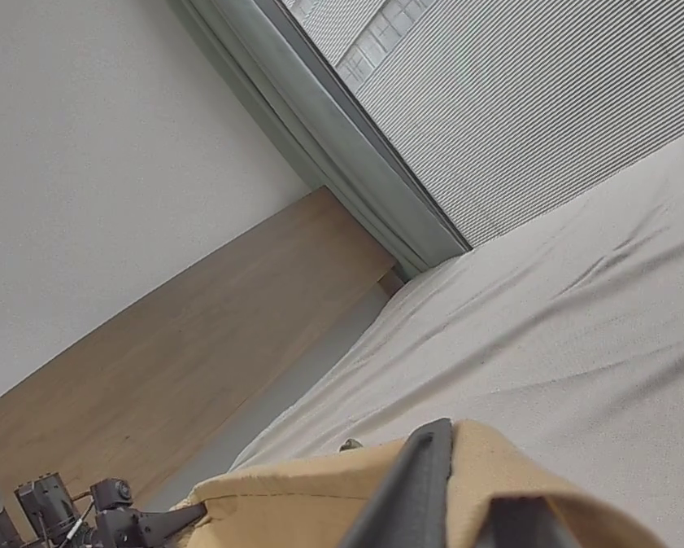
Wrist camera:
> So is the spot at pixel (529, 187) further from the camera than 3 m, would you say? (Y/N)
N
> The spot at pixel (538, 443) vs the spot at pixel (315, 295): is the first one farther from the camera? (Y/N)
N
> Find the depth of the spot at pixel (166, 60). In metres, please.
1.45 m
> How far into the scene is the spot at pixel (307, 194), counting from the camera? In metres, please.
1.54 m
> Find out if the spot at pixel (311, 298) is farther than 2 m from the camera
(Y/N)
N
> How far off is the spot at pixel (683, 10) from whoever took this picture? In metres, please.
0.62 m
